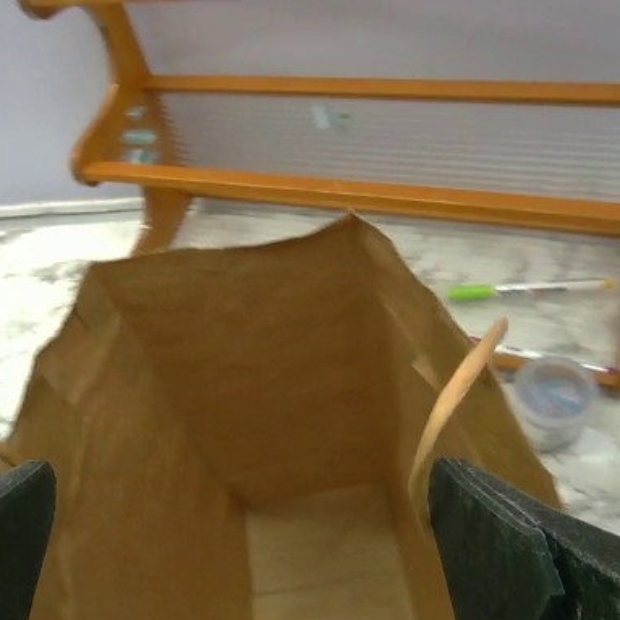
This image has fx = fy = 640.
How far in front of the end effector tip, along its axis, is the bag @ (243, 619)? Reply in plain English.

Counting only the direction the gripper points, the bag @ (243, 619) is ahead of the jaw tips by 0.08 metres.

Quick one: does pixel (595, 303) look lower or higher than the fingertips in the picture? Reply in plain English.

In the picture, pixel (595, 303) appears higher than the fingertips.

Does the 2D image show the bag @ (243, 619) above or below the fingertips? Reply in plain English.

The bag @ (243, 619) appears below the fingertips in the 2D image.

